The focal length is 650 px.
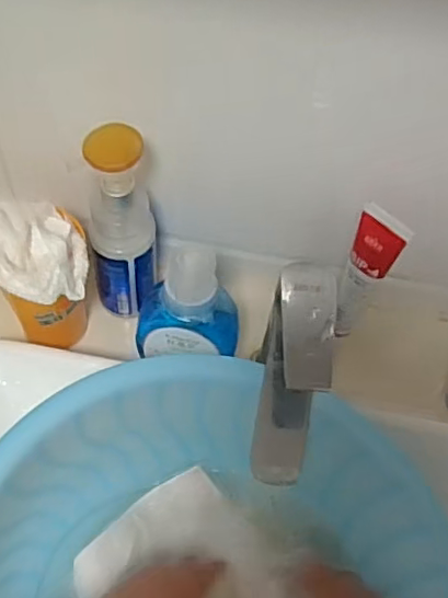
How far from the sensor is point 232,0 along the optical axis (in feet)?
1.727

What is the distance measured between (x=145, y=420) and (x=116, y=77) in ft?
0.904

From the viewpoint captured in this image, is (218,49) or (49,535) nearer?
(49,535)

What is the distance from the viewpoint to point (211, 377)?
0.489 metres

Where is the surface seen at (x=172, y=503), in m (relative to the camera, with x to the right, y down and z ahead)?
(-0.044, 0.175, 0.535)

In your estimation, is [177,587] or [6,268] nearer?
[177,587]

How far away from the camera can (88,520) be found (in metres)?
0.520

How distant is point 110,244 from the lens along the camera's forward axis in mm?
554

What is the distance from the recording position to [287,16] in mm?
536

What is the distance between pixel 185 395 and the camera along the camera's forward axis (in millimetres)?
489

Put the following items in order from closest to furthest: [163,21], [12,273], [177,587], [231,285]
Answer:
1. [177,587]
2. [12,273]
3. [163,21]
4. [231,285]

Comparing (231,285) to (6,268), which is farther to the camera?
(231,285)

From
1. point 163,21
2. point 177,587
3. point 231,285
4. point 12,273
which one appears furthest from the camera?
point 231,285

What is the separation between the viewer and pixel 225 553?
0.520 meters

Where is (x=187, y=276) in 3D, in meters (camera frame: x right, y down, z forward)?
(-0.028, -0.015, 0.474)

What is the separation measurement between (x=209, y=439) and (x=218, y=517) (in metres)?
0.067

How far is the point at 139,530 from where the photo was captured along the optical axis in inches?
20.36

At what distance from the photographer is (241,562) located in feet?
1.697

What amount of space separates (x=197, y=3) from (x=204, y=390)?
29.5cm

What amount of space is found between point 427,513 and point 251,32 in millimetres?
392

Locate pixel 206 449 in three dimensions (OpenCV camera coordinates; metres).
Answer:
(-0.016, 0.129, 0.540)

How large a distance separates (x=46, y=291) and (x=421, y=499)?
317 millimetres

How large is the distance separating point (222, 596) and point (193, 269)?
26.3 centimetres
